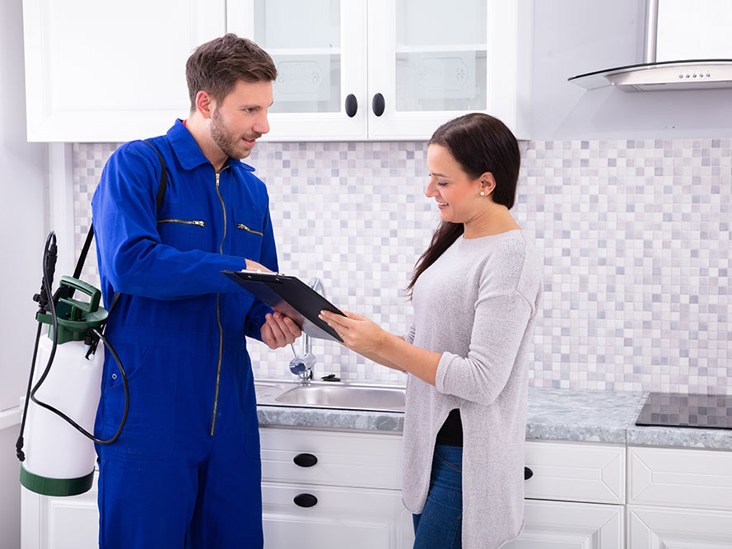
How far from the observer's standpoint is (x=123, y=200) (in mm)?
1577

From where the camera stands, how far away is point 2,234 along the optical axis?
7.96 feet

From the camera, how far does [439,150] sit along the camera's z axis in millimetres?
1500

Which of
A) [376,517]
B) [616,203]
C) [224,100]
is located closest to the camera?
[224,100]

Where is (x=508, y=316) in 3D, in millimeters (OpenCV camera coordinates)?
(251, 74, 1398)

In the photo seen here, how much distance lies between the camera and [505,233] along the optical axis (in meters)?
1.47

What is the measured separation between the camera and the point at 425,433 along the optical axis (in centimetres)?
154

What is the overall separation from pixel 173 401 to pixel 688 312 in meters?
1.53

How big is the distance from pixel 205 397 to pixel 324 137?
2.81ft

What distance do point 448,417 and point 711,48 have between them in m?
1.27

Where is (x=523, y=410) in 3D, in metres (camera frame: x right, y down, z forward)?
(0.30, 0.26, 1.53)

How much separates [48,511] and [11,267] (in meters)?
0.75

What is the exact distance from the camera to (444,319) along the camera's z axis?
1495 millimetres

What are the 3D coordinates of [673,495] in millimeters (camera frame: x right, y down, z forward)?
(722, 519, 1871)

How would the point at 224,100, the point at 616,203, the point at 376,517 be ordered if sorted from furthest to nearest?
the point at 616,203 → the point at 376,517 → the point at 224,100

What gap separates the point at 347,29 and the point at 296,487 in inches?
48.6

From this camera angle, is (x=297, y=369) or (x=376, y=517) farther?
(x=297, y=369)

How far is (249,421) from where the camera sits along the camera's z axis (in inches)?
70.8

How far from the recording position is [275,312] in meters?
1.80

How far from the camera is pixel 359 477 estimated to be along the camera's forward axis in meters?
2.01

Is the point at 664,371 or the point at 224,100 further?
the point at 664,371

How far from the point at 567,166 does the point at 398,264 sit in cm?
60

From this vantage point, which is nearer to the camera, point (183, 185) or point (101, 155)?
point (183, 185)
